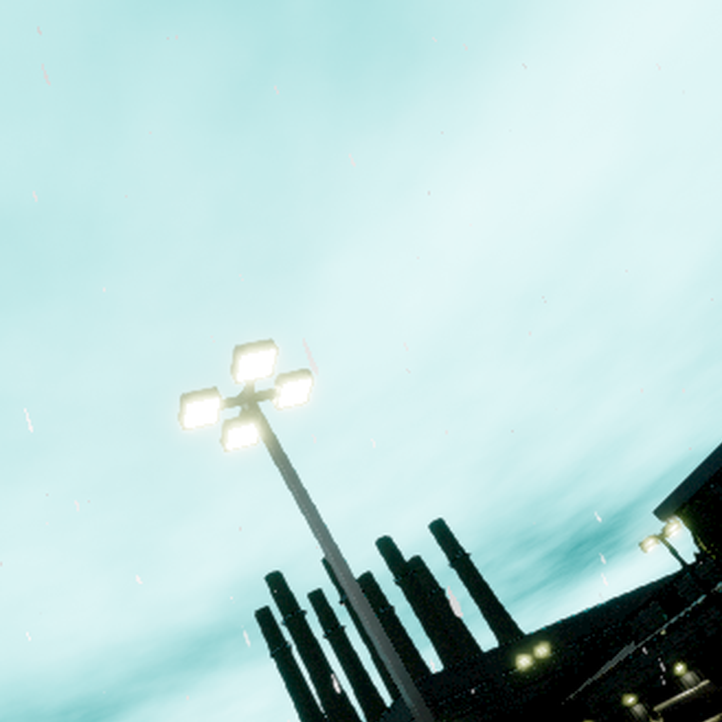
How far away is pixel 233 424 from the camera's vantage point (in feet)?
41.1

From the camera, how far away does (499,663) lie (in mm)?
62239

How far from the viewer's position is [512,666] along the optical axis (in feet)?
205

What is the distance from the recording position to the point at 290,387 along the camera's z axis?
12.5 metres
